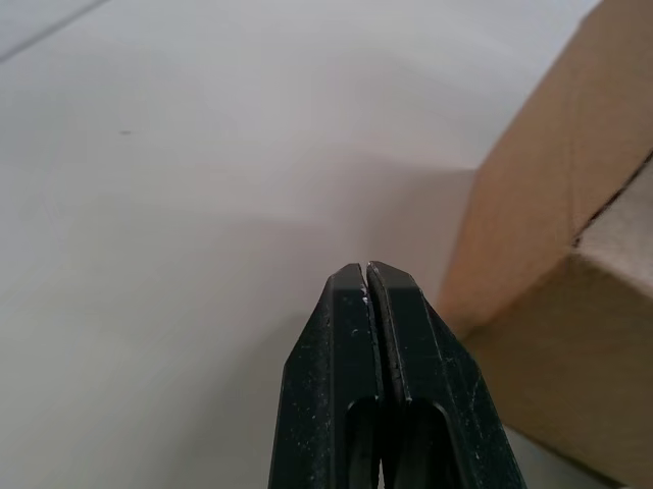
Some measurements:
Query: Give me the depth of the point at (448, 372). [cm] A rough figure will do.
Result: 6
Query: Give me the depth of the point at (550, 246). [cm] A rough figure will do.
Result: 6
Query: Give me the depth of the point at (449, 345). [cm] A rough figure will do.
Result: 6
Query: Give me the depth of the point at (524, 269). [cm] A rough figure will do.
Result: 7
